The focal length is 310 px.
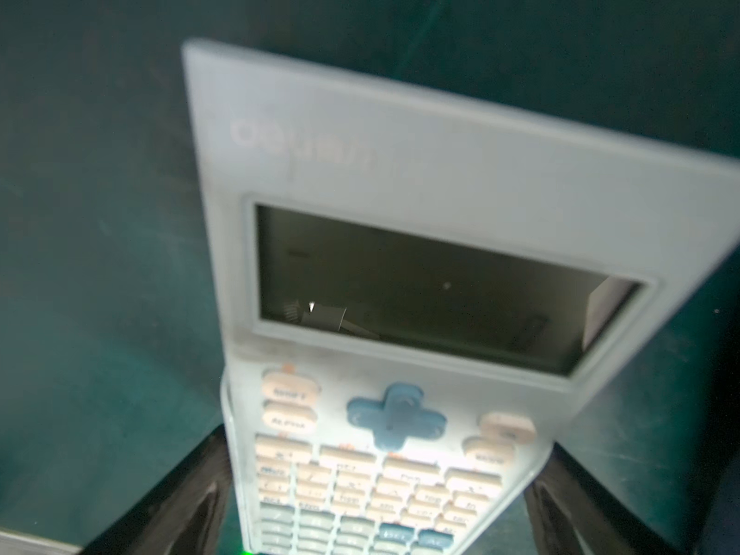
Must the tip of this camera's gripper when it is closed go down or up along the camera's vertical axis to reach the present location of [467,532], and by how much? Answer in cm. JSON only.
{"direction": "down", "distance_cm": 2.1}

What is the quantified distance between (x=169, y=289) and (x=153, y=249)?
11 millimetres

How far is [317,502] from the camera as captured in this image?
92mm

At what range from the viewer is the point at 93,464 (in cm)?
13.3

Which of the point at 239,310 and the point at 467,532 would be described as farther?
the point at 467,532

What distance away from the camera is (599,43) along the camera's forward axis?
42mm

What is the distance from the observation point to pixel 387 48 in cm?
4.5

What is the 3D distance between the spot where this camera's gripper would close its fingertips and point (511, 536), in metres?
0.09

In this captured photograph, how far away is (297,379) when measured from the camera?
0.07 m

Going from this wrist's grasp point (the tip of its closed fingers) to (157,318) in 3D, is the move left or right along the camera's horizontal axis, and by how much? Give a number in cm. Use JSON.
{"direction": "left", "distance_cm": 5.6}

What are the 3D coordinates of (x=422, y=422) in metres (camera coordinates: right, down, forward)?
(0.012, 0.030, 0.070)

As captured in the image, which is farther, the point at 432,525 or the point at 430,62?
the point at 432,525

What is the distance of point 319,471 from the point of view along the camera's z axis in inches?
3.29

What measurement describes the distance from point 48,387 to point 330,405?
10.2 cm

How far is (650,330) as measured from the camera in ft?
0.20

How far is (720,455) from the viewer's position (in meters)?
0.09

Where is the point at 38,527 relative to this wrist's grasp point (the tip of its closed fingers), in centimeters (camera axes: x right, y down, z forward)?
(-19.4, 8.7, 9.2)

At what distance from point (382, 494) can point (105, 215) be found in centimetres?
9.2

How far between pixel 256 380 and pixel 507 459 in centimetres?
6.1

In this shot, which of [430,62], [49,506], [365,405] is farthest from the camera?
[49,506]

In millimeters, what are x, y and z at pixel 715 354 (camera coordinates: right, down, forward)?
(80, 17, 71)

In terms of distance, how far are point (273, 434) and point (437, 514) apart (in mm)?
51

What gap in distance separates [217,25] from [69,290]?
0.07 meters

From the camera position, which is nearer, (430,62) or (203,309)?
(430,62)

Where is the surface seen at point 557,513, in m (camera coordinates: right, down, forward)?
(0.048, 0.056, 0.079)

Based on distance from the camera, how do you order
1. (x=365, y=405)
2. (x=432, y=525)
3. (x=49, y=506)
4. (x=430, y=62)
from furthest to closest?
(x=49, y=506)
(x=432, y=525)
(x=365, y=405)
(x=430, y=62)

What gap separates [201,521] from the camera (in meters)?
0.08
